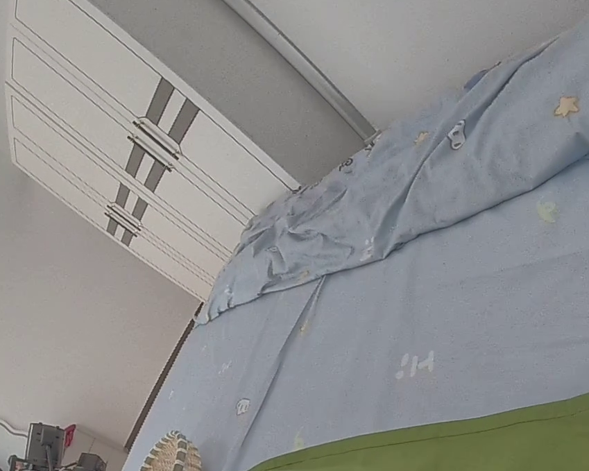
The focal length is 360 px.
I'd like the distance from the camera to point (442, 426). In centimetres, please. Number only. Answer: 26.6
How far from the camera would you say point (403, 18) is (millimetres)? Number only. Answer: 1266
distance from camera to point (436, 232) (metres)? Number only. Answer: 0.505
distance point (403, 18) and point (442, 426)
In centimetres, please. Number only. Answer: 143.7
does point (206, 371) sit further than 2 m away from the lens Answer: No
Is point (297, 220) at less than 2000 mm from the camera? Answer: Yes
